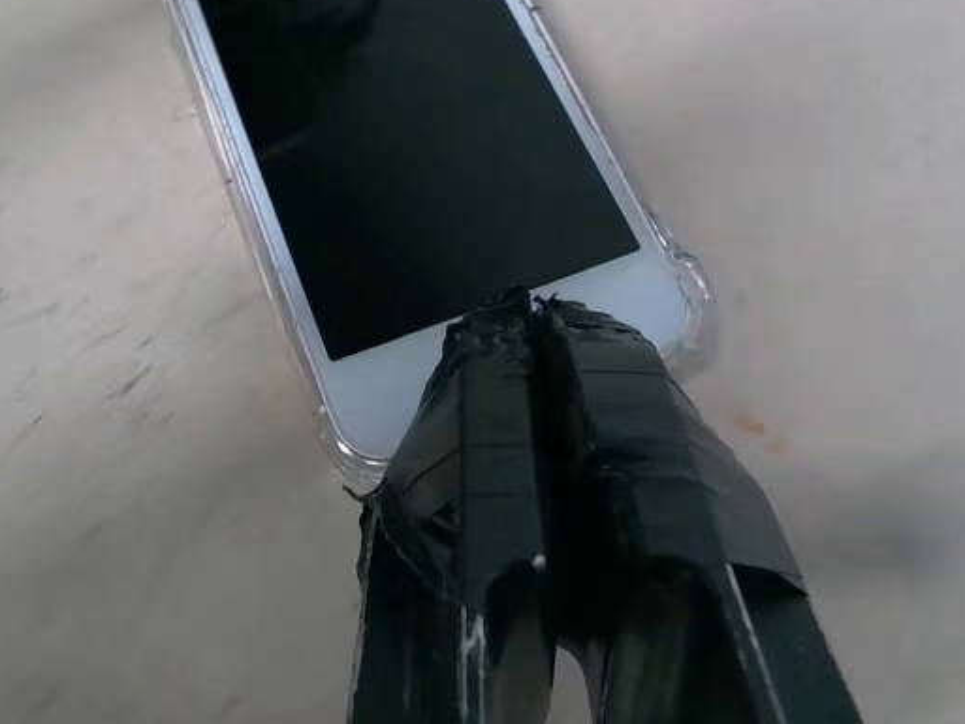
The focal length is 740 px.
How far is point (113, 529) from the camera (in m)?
0.104
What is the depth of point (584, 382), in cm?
7.1
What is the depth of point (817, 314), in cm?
10.9
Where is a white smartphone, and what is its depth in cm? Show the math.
Position in the image: (490, 198)
Edge pixels: (226, 179), (556, 53)
Size in pixels = sqrt((556 - 226)^2 + (179 - 53)^2) = 353 px
True size: about 5.9 cm
Distance from the camera = focal length * true size / size in pixels = 740 * 5.9 / 353 = 12.4 cm
